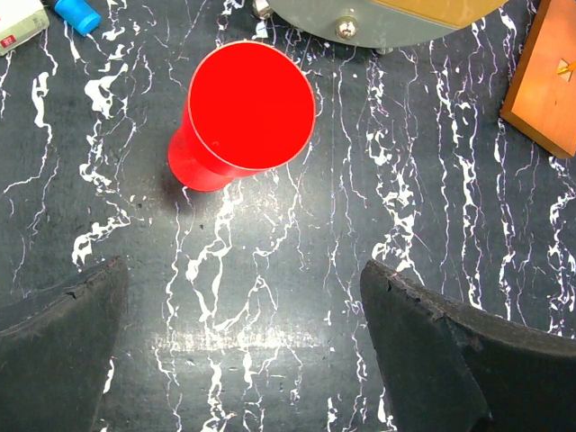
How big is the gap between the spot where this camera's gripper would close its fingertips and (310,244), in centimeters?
28.8

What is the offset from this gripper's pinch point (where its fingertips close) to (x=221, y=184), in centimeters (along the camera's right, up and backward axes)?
(-4.8, 5.0, -22.8)

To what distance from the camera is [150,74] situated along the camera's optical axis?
1.249 ft

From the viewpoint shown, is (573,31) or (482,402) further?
(573,31)

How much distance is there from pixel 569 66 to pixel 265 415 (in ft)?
1.984

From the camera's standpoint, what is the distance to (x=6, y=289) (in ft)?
1.051

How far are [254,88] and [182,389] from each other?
11.38 inches

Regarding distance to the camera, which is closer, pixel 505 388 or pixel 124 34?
pixel 505 388

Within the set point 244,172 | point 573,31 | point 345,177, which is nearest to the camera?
point 244,172

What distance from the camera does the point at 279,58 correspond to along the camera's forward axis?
0.838ft

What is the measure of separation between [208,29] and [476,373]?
418mm

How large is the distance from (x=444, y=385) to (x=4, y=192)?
14.89 inches

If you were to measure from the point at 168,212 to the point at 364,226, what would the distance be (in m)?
0.223

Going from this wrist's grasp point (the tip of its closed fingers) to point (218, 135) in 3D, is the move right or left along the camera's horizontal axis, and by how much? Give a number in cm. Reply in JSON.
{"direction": "left", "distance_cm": 4.5}

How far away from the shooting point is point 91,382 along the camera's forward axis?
0.108m

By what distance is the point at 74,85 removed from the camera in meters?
0.353

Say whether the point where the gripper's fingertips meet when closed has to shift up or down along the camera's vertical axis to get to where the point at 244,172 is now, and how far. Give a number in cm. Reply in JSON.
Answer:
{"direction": "up", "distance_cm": 4.8}

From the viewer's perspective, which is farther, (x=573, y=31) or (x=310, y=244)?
(x=573, y=31)

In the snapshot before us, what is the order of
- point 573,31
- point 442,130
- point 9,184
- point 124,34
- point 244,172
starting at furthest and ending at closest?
point 573,31 > point 442,130 > point 124,34 > point 9,184 > point 244,172

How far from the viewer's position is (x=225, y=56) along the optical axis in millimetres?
246

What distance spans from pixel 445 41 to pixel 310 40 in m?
0.196

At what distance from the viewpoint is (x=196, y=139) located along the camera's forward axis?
9.08 inches

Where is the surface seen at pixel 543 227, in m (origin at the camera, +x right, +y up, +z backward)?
(0.349, -0.016, -0.566)

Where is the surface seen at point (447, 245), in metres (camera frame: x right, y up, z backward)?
(0.197, -0.036, -0.503)

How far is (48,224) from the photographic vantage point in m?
0.336

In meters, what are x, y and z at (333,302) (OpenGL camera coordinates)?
(0.049, -0.097, -0.439)

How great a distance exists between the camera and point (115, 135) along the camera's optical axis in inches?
14.34
